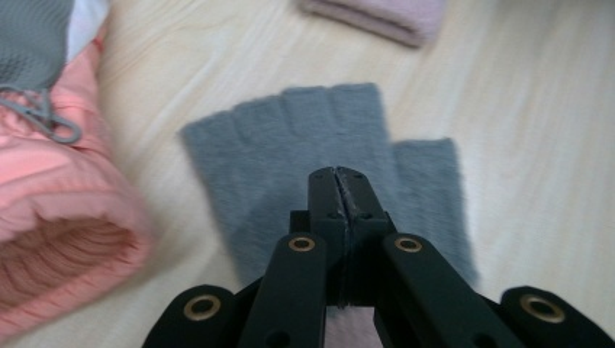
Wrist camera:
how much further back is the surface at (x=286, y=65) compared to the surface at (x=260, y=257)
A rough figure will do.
about 35 mm
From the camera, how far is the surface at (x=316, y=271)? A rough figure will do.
about 62 mm
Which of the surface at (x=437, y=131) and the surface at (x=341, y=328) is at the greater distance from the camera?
the surface at (x=437, y=131)
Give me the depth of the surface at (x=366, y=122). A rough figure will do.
about 153 mm
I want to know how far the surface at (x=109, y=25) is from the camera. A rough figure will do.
about 162 mm
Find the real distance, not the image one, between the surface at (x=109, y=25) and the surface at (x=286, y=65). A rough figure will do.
about 94 mm
